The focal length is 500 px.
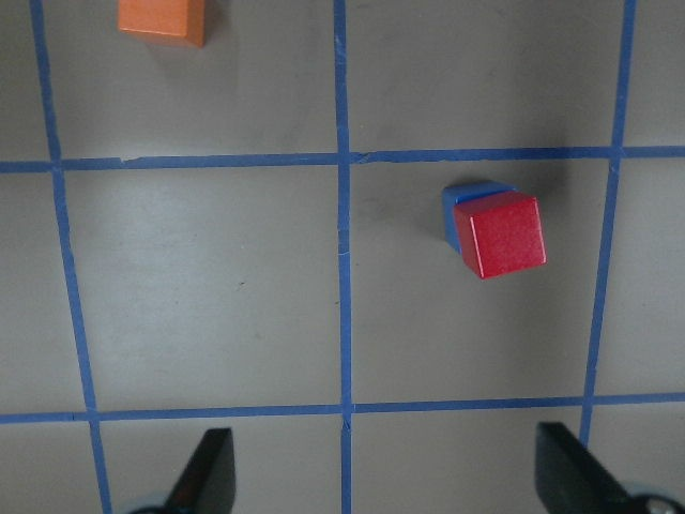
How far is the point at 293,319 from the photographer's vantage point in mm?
464

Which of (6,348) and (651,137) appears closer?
(651,137)

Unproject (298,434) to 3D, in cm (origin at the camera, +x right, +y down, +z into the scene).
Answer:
(-4.5, 17.4, 49.4)

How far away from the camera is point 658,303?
469 millimetres

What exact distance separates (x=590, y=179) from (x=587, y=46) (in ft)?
0.363

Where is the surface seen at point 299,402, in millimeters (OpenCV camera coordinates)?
(-44, 140, 485)

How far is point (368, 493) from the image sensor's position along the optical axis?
1.682 ft

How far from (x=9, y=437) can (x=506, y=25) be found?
59.4 cm

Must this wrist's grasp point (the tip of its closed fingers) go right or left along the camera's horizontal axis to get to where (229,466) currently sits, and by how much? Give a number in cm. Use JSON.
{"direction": "left", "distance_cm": 4.5}

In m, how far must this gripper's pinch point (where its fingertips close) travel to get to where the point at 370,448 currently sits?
0.364

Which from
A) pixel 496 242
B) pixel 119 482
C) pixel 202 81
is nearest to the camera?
pixel 496 242

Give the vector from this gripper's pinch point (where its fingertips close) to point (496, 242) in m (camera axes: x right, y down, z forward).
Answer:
(0.096, -0.069, 0.191)

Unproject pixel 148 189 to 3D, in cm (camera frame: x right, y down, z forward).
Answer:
(-17.0, -6.1, 43.1)

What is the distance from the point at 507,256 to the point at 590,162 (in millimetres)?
152

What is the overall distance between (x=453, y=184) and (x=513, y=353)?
0.575ft

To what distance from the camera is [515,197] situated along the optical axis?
361 mm

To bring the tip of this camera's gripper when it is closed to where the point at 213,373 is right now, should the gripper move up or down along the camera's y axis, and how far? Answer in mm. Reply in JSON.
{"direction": "down", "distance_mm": 52}

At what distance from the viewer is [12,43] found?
400 mm

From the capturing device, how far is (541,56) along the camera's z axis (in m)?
0.411

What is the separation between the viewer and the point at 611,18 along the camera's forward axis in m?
0.405

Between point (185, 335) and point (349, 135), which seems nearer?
point (349, 135)

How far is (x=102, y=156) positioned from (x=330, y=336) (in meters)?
0.255

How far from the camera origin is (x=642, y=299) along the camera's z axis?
1.533 ft

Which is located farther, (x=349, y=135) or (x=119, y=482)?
(x=119, y=482)

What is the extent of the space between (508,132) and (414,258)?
136 millimetres

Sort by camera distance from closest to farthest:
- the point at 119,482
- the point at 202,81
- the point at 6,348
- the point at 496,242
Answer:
the point at 496,242 < the point at 202,81 < the point at 6,348 < the point at 119,482

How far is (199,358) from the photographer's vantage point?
471 mm
